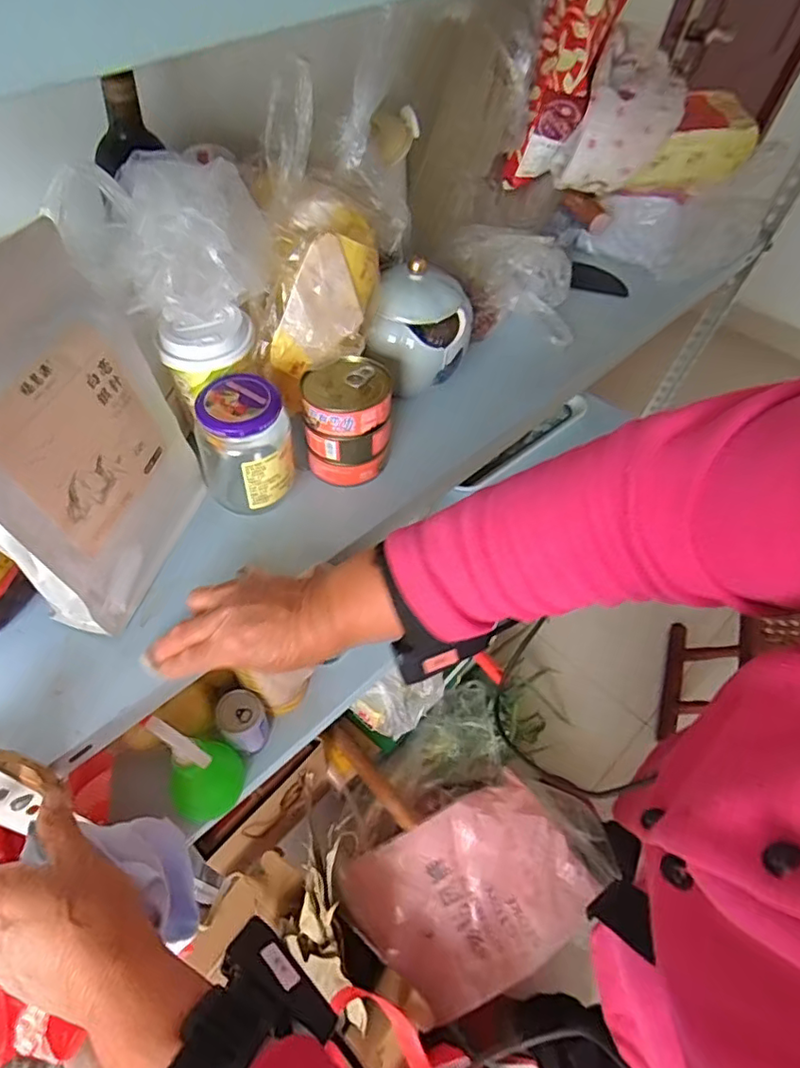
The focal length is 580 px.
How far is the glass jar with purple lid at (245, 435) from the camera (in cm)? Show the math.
Edges: (245, 373), (245, 514)
True span ≈ 12.7 cm
Span in the image = 514 - 373 = 141 px
Depth = focal length × true span / span in the image = 580 × 12.7 / 141 = 52.2 cm
